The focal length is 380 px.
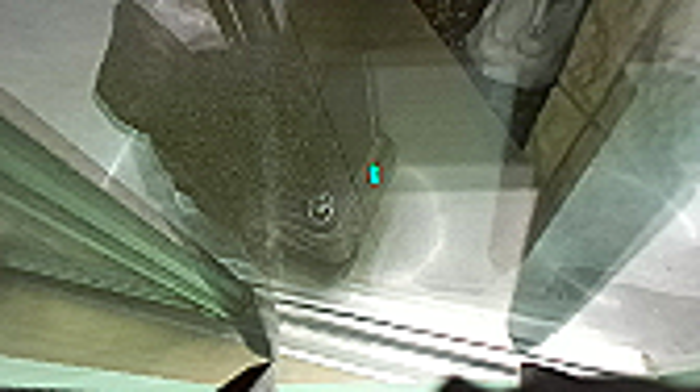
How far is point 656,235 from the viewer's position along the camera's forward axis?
12.7 centimetres

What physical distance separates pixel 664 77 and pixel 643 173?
1.19 inches

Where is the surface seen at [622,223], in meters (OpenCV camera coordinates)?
(0.102, 0.010, 0.140)

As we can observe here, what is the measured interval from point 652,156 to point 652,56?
34 millimetres

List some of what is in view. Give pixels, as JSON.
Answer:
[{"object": "light metal track", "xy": [385, 339]}]

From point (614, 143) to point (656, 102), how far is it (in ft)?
0.061

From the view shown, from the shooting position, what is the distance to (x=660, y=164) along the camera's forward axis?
11.7 centimetres

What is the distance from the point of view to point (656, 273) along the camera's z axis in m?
0.143

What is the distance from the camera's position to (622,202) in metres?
0.136

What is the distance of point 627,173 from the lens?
128 millimetres

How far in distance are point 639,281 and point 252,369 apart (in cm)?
15.2

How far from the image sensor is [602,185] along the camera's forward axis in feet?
0.454

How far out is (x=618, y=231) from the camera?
0.469 ft

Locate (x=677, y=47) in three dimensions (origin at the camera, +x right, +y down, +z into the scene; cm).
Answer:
(9.8, -4.5, 11.2)

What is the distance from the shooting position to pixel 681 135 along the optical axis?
0.346 feet
